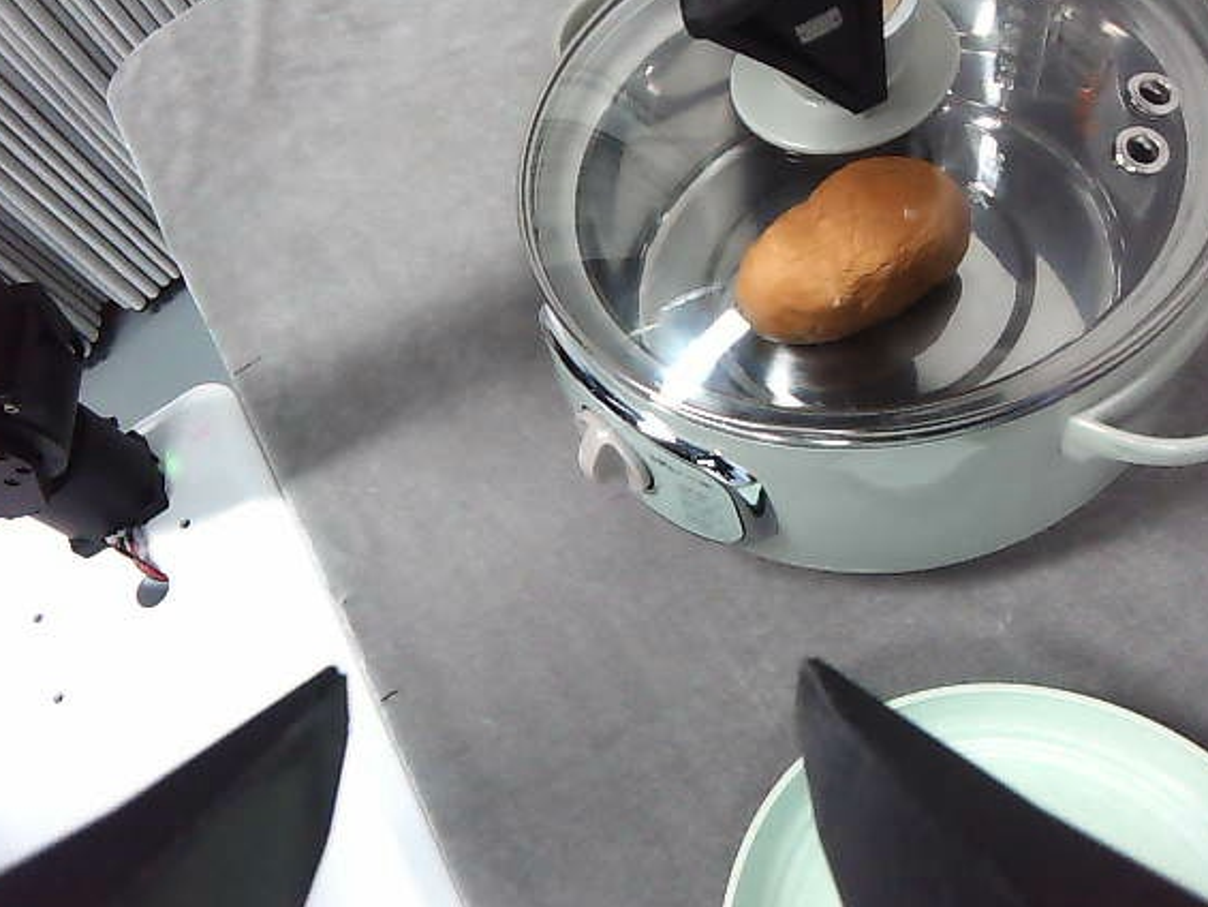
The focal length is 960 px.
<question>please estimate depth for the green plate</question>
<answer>About 0.341 m</answer>
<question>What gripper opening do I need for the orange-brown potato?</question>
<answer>About 0.059 m</answer>
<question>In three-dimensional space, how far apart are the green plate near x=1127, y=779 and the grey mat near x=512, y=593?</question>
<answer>About 0.253 m</answer>
